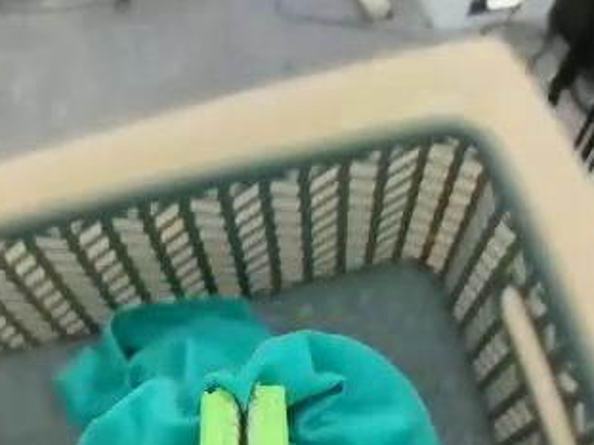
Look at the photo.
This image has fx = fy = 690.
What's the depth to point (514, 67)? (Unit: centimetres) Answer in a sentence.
Point (514, 67) has a depth from the camera of 46.6cm.
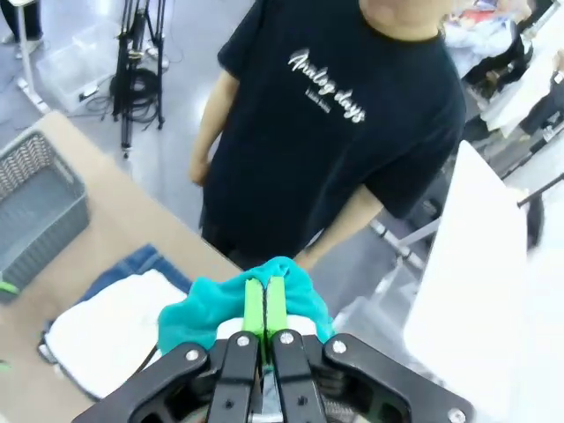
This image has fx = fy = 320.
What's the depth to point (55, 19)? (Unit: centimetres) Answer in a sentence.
Point (55, 19) has a depth from the camera of 191.3cm.
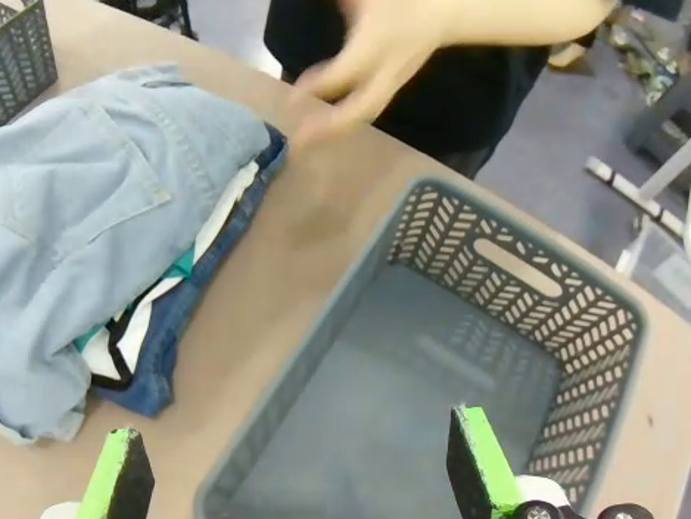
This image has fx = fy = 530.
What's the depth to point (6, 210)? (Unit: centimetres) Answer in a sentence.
Point (6, 210) has a depth from the camera of 35.7cm.
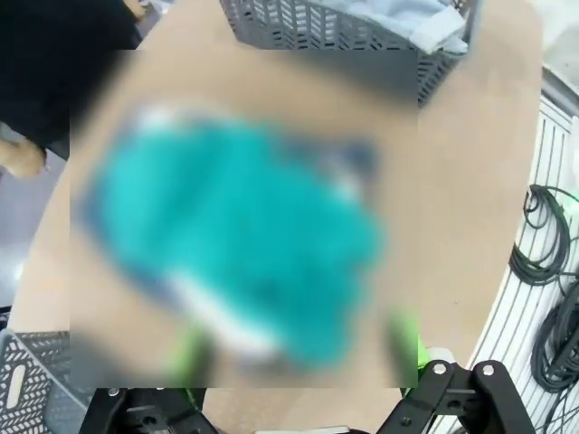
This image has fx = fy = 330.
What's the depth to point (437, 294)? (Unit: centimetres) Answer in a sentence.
Point (437, 294) has a depth from the camera of 33.6cm.
